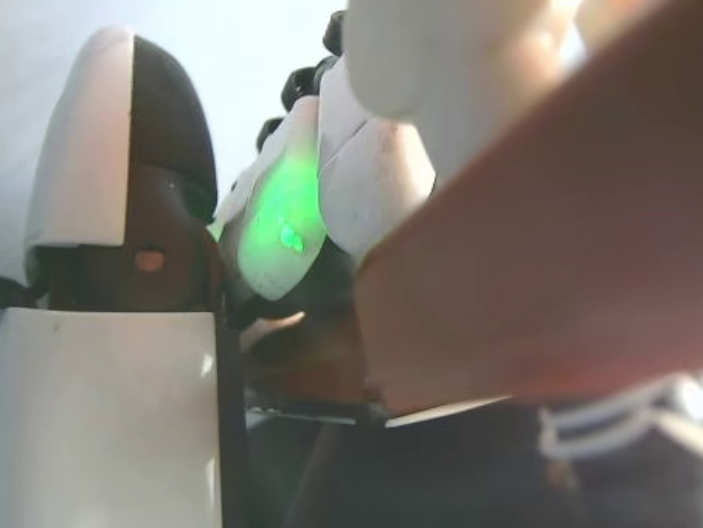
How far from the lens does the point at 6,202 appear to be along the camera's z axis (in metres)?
0.17

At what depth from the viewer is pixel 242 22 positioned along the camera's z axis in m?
0.16

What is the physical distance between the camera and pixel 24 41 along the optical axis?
0.432ft

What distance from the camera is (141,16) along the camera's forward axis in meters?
0.14

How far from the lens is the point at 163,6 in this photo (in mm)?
142
